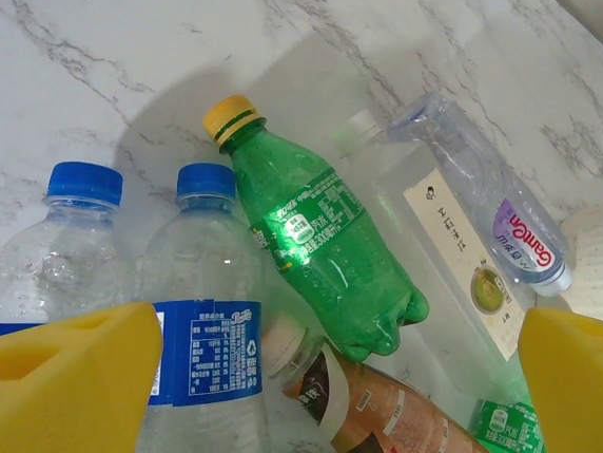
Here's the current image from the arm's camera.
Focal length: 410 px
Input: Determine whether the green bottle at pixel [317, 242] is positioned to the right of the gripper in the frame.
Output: No
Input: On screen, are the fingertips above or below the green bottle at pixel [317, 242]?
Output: Below
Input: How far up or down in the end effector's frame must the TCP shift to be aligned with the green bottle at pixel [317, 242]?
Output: 0.049 metres down
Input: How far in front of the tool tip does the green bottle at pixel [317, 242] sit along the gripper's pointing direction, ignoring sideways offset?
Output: About 0.101 metres
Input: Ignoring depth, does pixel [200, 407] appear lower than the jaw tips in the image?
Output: Yes
